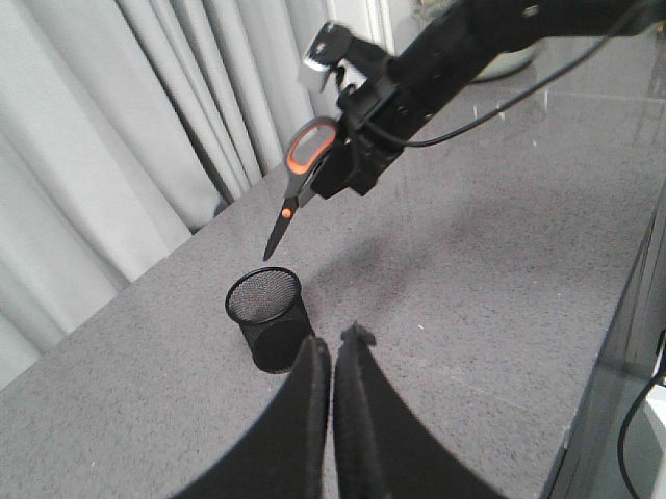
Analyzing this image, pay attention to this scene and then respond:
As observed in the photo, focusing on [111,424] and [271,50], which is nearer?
[111,424]

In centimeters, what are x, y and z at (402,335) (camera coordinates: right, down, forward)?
(8.3, 12.9, 62.0)

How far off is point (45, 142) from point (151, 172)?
0.18 meters

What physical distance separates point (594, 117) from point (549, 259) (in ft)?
1.25

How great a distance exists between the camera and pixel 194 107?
32.17 inches

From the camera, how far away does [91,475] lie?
0.55 metres

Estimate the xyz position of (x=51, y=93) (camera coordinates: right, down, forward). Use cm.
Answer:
(-34.0, -16.4, 62.5)

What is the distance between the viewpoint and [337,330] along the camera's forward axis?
0.65 meters

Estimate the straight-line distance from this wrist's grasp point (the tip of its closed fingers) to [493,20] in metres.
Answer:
0.33

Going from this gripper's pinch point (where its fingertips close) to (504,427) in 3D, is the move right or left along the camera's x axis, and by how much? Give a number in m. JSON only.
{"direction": "right", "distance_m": 0.167}

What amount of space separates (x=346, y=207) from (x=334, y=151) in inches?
15.38

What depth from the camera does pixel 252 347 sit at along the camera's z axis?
605 millimetres

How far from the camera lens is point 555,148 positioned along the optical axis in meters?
0.86

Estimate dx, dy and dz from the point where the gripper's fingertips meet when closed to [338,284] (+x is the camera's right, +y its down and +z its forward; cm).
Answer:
(0.7, 4.4, 59.5)

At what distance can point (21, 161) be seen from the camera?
64.8cm

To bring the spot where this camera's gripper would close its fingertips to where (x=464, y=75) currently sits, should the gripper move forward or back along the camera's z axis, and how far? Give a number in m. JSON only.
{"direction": "forward", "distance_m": 0.280}

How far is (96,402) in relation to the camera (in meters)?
0.63

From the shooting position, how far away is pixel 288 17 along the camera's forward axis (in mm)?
943

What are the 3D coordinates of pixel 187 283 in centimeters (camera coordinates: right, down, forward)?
(-22.0, 8.2, 77.5)

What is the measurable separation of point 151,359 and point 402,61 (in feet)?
1.61

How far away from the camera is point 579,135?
877 mm

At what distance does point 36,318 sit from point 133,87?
347 mm

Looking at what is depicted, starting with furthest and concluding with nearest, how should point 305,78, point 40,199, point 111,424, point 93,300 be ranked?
point 93,300 → point 40,199 → point 111,424 → point 305,78

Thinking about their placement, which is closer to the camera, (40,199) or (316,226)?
(40,199)

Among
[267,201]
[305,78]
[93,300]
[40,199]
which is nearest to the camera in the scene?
[305,78]

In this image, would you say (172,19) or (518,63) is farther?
(518,63)

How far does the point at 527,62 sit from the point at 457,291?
27.43 inches
